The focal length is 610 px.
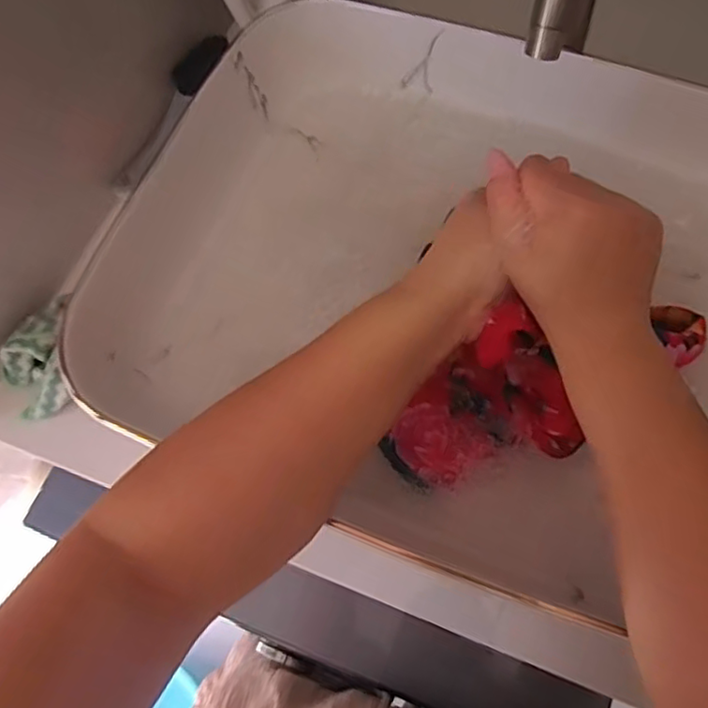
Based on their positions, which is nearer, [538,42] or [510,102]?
[538,42]

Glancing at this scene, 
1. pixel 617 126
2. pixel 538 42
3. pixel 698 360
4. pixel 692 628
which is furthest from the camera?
pixel 617 126

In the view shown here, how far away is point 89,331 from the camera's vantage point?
1.458ft

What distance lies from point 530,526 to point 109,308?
33.7 cm

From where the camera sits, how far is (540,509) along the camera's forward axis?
1.382 feet

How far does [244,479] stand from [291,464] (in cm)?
2.3

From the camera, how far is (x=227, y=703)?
578 mm

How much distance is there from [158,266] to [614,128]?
0.399 m

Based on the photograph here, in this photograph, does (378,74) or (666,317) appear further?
(378,74)

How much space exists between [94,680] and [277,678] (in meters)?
0.327

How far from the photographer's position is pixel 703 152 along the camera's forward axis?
1.483ft

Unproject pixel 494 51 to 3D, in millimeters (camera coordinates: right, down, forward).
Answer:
(123, -266, 504)

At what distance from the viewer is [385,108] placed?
55.9cm

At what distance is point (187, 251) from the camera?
505 mm

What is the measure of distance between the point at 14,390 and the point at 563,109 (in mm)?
547

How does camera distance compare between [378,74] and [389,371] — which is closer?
[389,371]

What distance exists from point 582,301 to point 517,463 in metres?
0.177

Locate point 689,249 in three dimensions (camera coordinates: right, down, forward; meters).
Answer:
(0.286, -0.090, 0.479)

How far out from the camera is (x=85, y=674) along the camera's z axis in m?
0.290

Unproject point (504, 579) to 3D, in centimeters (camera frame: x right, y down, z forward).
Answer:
(10.5, 15.4, 41.9)

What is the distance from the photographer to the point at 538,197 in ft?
0.956

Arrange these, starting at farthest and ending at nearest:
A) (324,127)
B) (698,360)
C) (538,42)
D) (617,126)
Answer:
(324,127)
(617,126)
(698,360)
(538,42)

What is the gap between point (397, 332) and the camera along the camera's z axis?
1.064 feet
